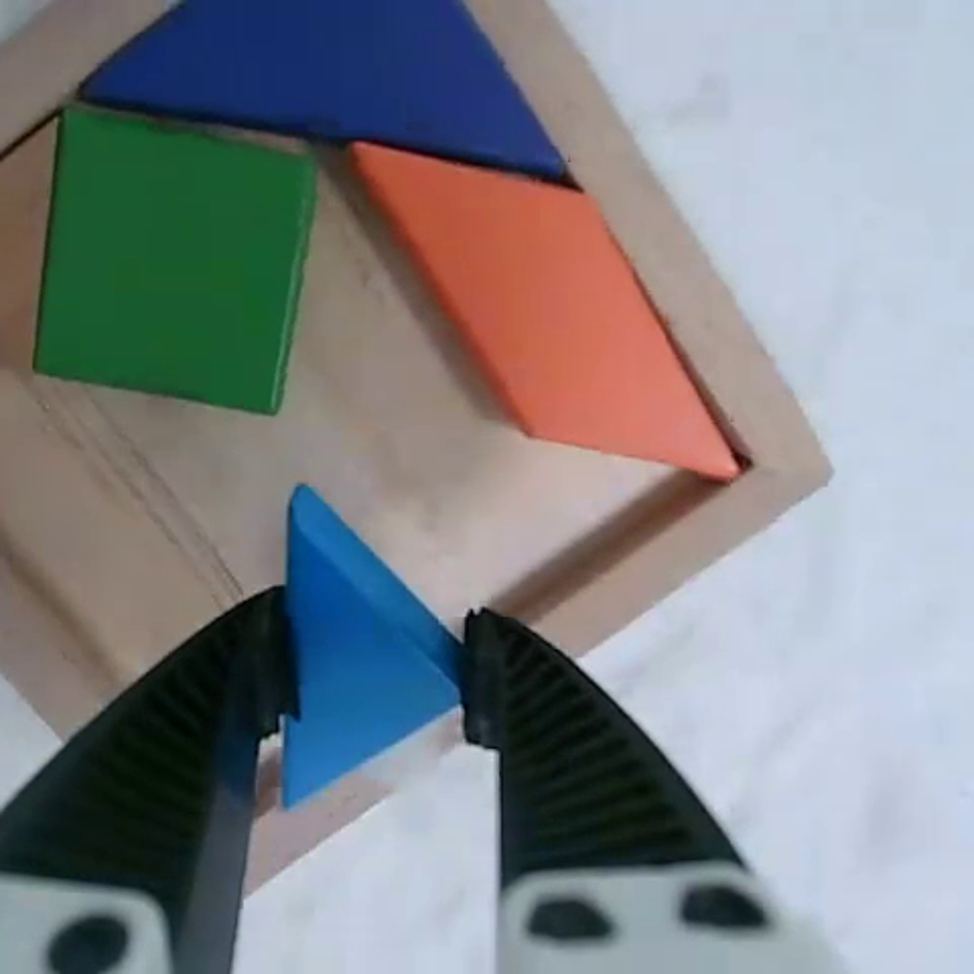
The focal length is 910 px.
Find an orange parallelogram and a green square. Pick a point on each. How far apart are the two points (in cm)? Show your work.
Orange parallelogram: pixel (536, 305), depth ≈ 13.1 cm
Green square: pixel (175, 252), depth ≈ 12.1 cm
Gap across the image ≈ 4.9 cm
Depth gap = 13.1 - 12.1 = 1.0 cm
Straight-line distance = √(gap across the image² + depth gap²) = √(4.9² + 1.0²) = 5.0 cm
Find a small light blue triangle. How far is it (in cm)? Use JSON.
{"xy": [343, 640], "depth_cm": 12.2}
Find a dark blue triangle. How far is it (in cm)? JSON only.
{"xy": [335, 70], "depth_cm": 12.0}
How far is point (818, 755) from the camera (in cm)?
16.7
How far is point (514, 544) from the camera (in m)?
0.147
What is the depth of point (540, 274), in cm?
12.9
